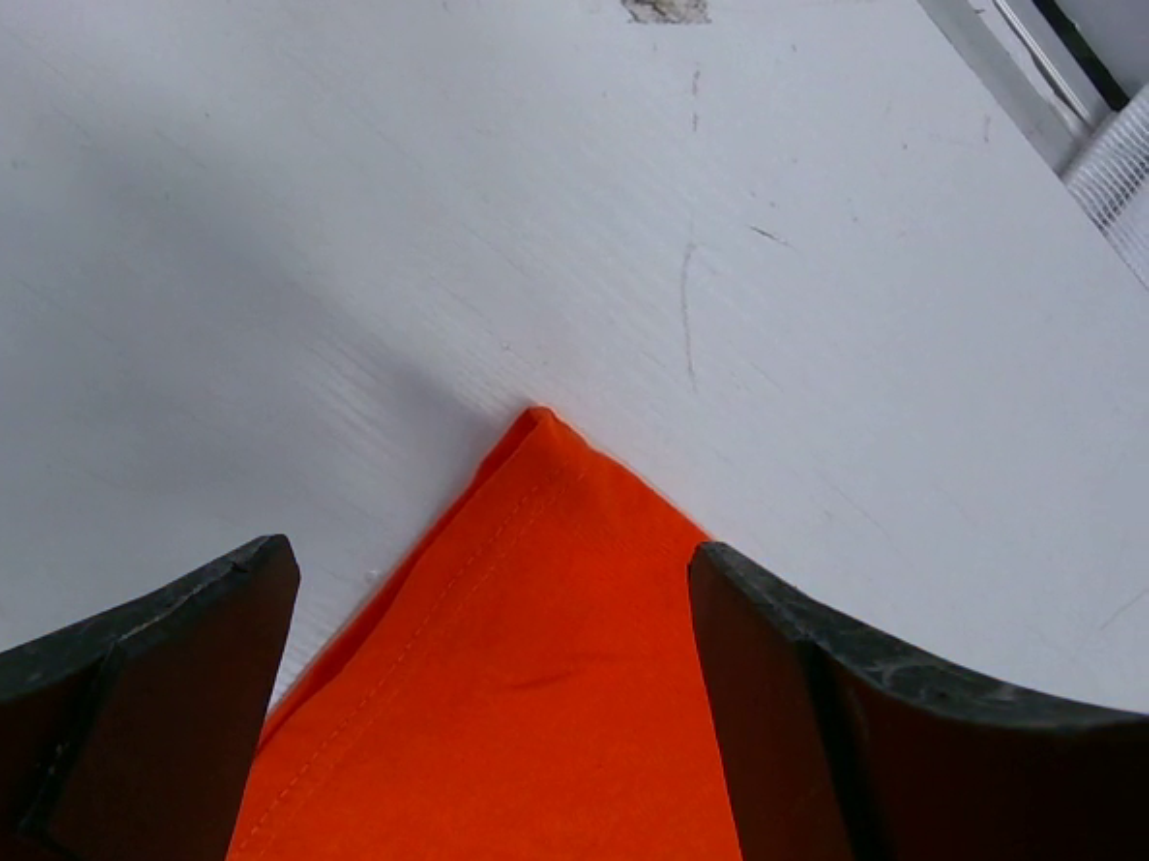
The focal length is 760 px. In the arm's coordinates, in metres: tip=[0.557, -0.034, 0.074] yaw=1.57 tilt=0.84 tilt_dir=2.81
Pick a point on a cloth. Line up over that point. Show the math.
Cloth: at (494, 755)
Spot straight below the gripper: (429, 516)
Error right in the image ≈ 0.018 m
Error up in the image ≈ -0.069 m
Image right, in the arm's axes = (cos(yaw), sin(yaw)) = (cos(1.57), sin(1.57)) = (0.001, 1.000)
Image up, in the arm's axes = (-sin(yaw), cos(yaw)) = (-1.000, 0.001)
Move = error right × image right + error up × image up = 0.018 × (0.001, 1.000) + (-0.069) × (-1.000, 0.001) = (0.069, 0.018) m
Target = tip + move = (0.557, -0.034) + (0.069, 0.018) = (0.626, -0.016) m
Distance to move = √(0.069² + 0.018²) = 0.071 m
Lined up to begin with (within 0.02 m)? 0.071 ≥ 0.02, so no
